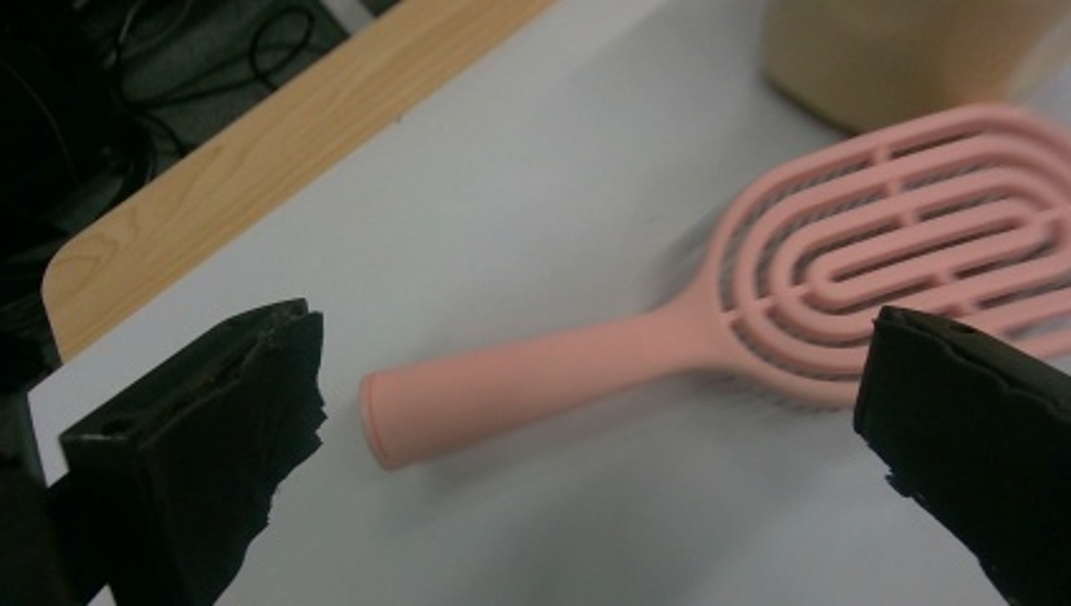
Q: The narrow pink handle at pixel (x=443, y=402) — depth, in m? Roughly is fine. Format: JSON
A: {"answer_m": 0.16}
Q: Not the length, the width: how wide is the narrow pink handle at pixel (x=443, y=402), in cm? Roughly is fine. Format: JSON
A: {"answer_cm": 2}
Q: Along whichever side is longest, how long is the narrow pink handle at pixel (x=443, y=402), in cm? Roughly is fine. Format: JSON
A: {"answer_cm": 10}
